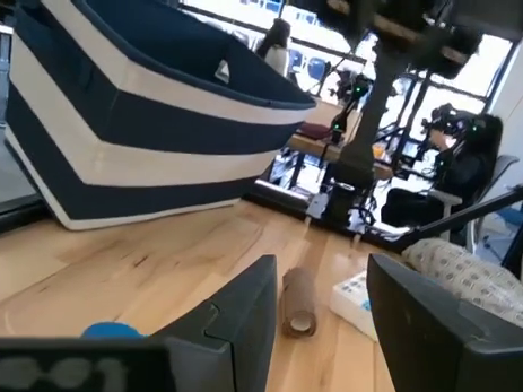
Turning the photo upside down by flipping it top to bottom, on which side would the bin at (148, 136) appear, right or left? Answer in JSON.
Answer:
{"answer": "left"}
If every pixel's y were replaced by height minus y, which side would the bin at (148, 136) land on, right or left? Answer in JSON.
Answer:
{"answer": "left"}
